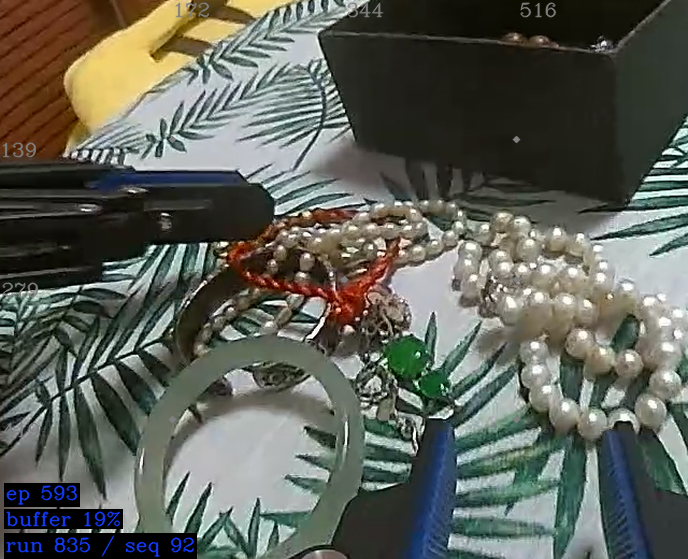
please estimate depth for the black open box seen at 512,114 approx. 21 centimetres
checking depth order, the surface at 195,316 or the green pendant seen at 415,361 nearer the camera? the green pendant seen at 415,361
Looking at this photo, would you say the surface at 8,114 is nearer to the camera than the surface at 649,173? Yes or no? no
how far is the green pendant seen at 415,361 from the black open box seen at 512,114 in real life approx. 9 centimetres
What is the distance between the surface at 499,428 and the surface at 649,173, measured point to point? approx. 11 centimetres
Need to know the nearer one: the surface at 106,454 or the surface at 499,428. the surface at 499,428
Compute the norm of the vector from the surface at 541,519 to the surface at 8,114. approx. 95 centimetres
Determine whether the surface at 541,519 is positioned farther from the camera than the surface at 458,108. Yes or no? no
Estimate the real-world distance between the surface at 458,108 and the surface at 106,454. approx. 17 centimetres
